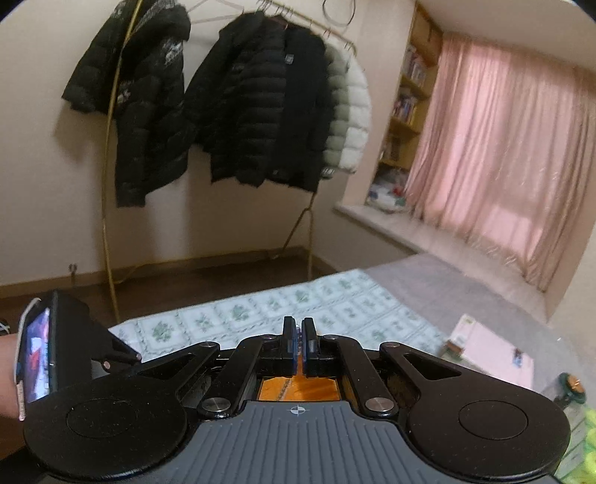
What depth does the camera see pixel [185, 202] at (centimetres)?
133.3 centimetres.
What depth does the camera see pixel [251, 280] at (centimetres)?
164.9 centimetres.
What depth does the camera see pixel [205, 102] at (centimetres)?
94.9 centimetres.
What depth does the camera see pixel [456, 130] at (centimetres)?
175.3 centimetres.
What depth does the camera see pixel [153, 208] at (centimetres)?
123.6 centimetres.
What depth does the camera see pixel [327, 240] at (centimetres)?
188.1 centimetres.
